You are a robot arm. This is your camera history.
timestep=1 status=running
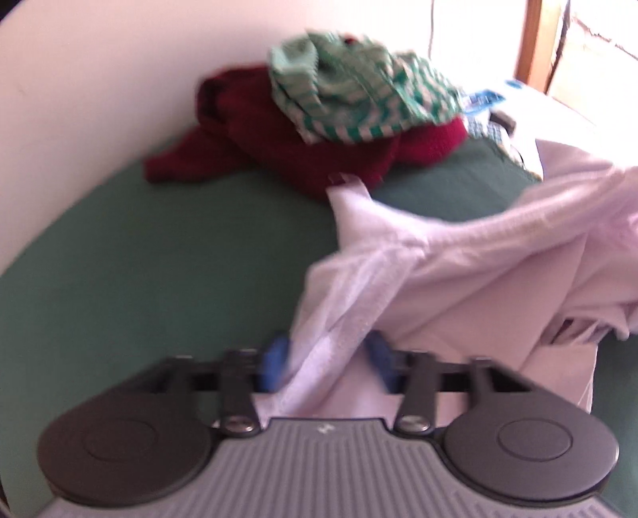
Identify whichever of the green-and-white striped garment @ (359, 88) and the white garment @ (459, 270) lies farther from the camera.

green-and-white striped garment

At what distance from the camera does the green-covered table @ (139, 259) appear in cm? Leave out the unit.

29.1

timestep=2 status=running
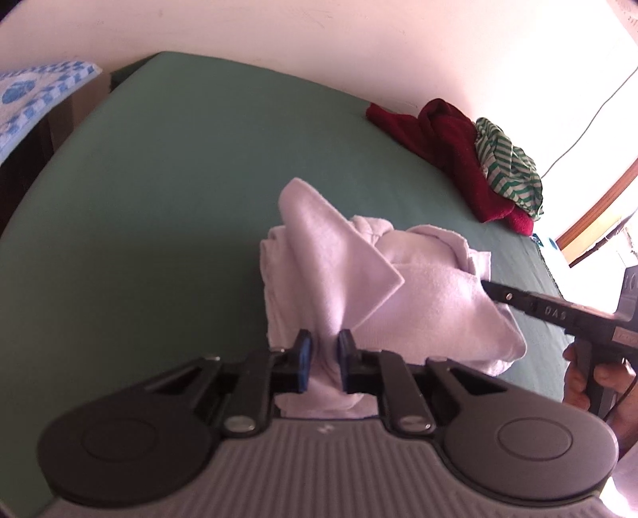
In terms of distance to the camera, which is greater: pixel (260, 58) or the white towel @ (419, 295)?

pixel (260, 58)

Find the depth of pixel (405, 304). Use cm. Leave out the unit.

15.8

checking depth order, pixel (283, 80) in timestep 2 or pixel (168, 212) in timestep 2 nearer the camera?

pixel (168, 212) in timestep 2

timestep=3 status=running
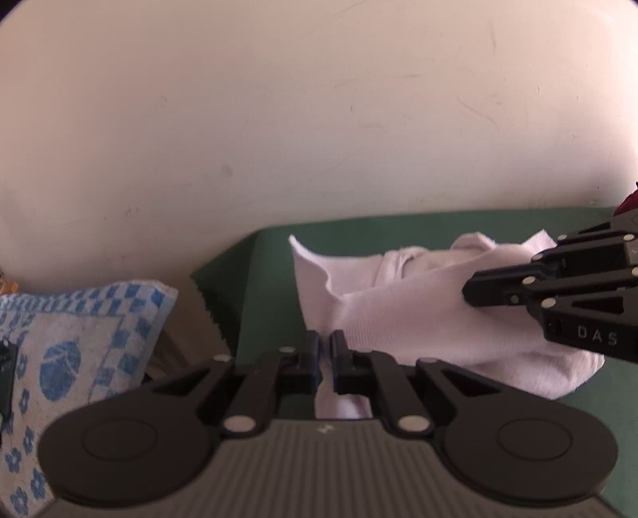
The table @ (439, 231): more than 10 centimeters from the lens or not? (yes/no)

yes

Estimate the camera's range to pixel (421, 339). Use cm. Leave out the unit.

15.8

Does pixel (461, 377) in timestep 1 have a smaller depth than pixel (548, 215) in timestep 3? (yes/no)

yes

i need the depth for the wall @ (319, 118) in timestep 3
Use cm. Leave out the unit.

28.0

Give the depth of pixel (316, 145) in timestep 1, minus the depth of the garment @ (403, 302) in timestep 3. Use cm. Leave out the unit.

14.0

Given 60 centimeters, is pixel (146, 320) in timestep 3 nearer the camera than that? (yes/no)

yes

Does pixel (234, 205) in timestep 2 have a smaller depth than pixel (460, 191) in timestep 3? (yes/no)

yes

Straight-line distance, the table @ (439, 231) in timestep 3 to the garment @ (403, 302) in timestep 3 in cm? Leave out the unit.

18.7

